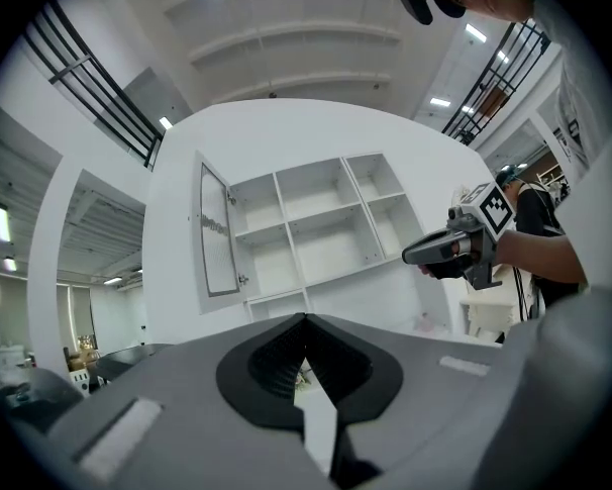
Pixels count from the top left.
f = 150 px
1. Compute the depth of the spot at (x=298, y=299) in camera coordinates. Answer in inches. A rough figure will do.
It's about 35 inches away.
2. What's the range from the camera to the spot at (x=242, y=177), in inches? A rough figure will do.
41 inches from the camera.
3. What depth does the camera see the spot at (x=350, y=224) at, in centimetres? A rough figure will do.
About 95 centimetres from the camera.
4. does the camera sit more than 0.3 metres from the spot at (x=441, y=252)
No
